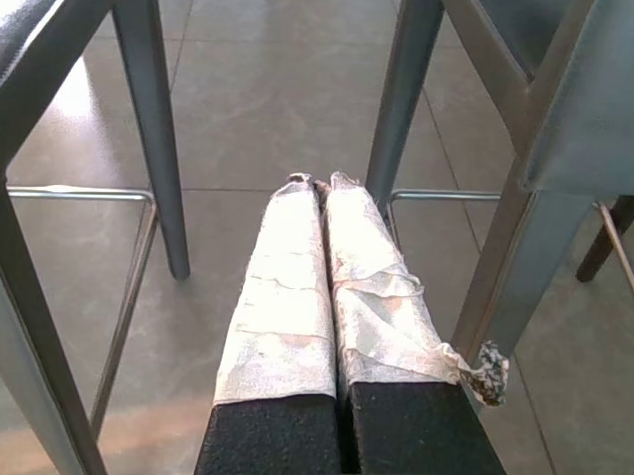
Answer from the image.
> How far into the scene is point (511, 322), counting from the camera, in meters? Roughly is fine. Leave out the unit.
0.4
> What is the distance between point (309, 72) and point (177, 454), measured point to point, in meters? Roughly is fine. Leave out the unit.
1.0
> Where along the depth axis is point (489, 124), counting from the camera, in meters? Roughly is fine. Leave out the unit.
1.3
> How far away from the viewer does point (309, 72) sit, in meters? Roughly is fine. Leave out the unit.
1.4
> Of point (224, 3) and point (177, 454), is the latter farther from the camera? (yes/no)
no
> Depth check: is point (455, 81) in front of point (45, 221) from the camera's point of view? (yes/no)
no
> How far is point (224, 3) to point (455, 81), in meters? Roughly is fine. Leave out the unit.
0.7
